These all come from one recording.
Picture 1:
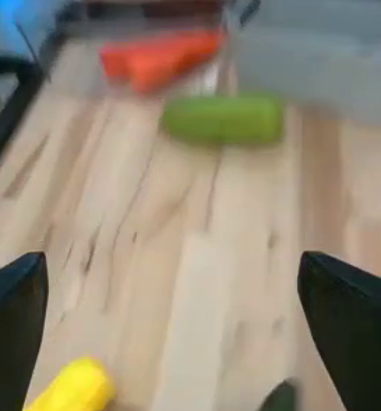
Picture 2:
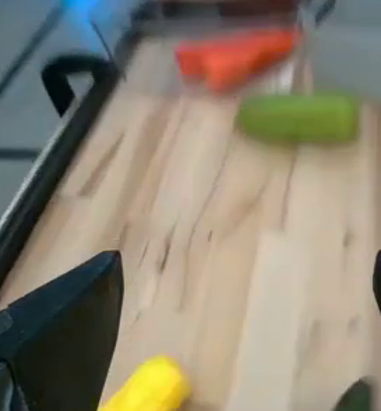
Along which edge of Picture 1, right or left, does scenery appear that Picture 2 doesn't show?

right

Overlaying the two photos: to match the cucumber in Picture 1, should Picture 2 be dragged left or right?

left

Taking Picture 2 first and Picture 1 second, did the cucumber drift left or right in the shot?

left

